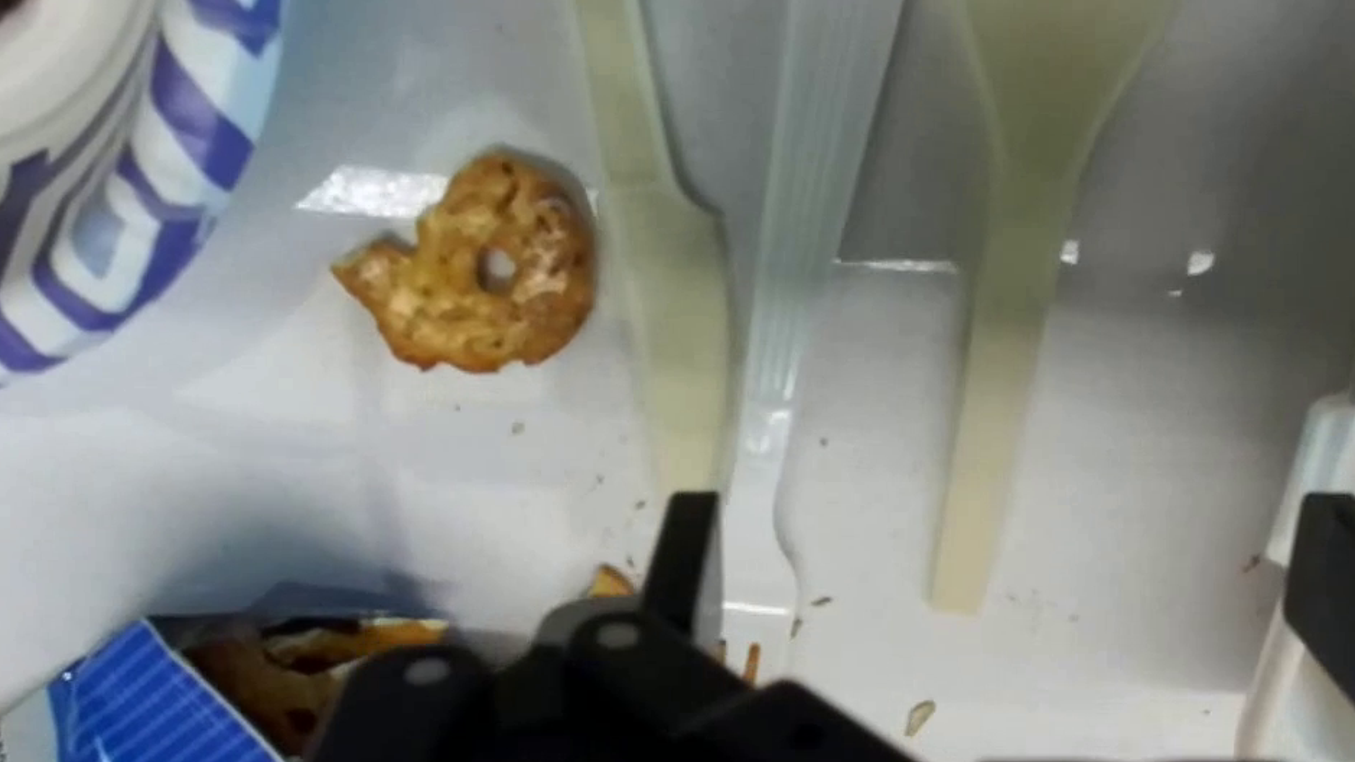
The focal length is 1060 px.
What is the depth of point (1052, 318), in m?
0.18
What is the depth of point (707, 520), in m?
0.14
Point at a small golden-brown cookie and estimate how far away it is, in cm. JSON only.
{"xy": [465, 313], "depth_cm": 17.6}
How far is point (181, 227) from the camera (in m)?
0.14
